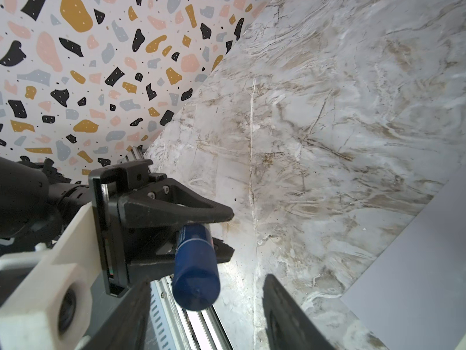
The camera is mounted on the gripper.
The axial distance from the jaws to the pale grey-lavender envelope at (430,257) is 10 cm.
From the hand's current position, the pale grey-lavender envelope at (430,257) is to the right.
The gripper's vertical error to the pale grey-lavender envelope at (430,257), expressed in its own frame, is 10 cm down.
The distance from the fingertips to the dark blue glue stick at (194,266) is 1 cm.
